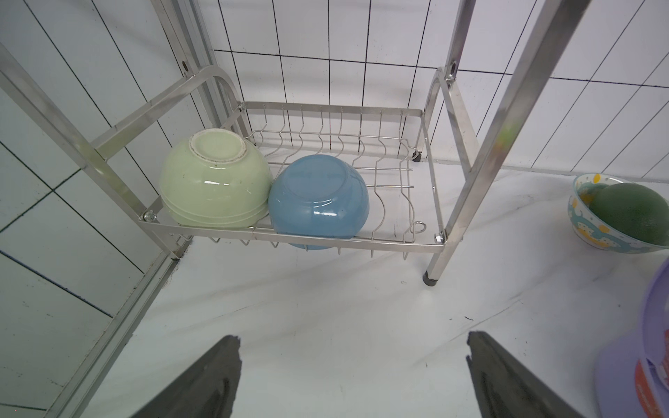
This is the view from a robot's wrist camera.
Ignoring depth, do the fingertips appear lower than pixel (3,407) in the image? no
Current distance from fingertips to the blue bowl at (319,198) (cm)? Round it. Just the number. 14
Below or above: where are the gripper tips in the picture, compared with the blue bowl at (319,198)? below
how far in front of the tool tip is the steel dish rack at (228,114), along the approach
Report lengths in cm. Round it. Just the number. 32
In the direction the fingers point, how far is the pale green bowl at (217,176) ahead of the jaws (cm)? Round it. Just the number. 13
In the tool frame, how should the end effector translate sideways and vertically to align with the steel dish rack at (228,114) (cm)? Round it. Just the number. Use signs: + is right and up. -17, 5
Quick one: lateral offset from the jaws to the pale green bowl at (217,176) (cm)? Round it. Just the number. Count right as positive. -11
